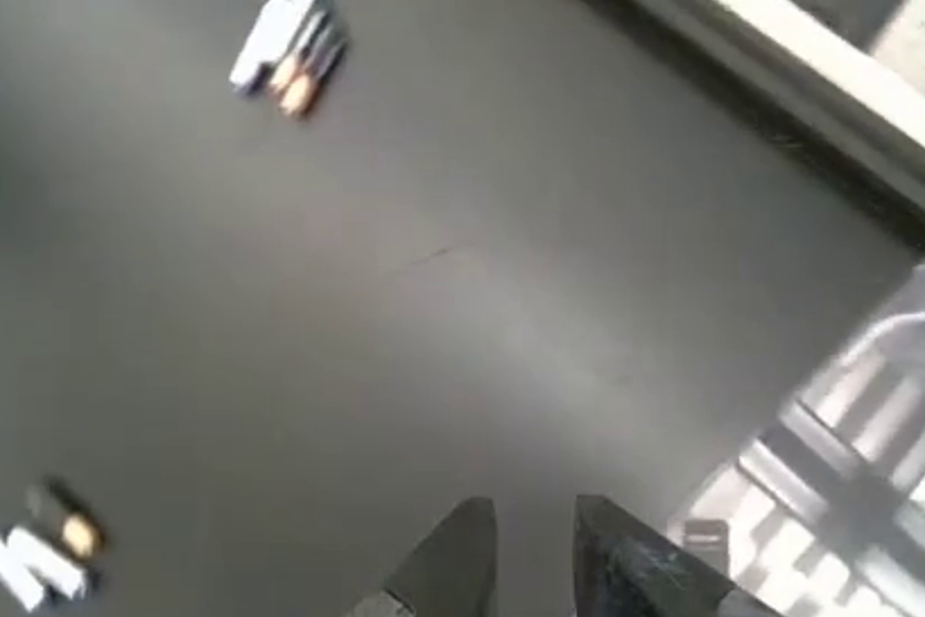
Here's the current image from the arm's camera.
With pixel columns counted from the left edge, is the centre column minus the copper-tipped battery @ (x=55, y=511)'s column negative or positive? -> positive
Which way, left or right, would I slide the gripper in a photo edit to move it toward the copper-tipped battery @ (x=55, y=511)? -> left
